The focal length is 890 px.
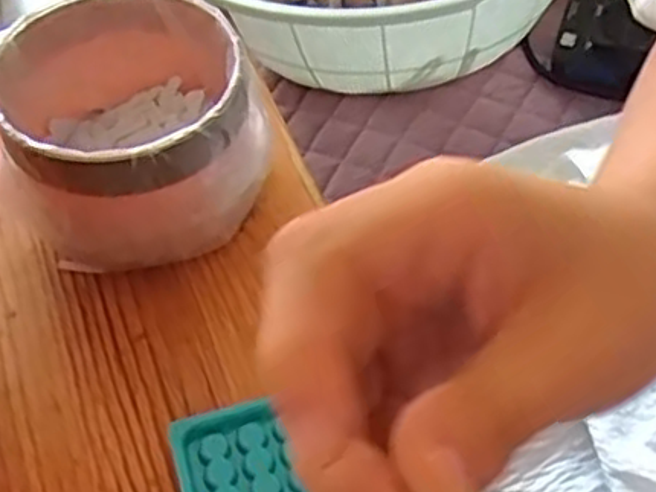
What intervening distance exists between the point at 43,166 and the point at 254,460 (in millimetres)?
152

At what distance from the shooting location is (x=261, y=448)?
37.3 centimetres

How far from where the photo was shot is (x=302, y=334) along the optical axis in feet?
0.491

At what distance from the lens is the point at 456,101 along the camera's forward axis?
623 millimetres

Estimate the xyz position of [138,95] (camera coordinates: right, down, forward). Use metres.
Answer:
(-0.101, -0.080, 0.477)

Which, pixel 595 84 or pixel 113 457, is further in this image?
pixel 595 84

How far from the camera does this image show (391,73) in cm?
58.9

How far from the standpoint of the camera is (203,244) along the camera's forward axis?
0.435m

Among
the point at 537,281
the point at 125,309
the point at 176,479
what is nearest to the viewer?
the point at 537,281

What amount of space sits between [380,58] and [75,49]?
20.7cm

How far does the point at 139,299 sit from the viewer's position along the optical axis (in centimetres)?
43.1

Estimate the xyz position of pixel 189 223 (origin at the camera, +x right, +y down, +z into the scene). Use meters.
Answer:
(-0.063, -0.011, 0.413)

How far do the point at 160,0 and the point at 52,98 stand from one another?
0.242ft

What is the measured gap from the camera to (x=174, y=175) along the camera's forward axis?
38.9 cm

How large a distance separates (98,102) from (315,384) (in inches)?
14.06

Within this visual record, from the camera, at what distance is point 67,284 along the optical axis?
439mm

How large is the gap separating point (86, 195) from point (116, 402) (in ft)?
0.300

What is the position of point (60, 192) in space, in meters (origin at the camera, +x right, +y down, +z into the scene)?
(-0.116, -0.023, 0.394)

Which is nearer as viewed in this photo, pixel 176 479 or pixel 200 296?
pixel 176 479

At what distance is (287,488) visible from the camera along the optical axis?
1.193 feet

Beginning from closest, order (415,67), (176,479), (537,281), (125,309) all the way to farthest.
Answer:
(537,281)
(176,479)
(125,309)
(415,67)

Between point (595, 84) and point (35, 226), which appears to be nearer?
point (35, 226)

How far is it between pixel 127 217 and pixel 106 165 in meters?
0.036
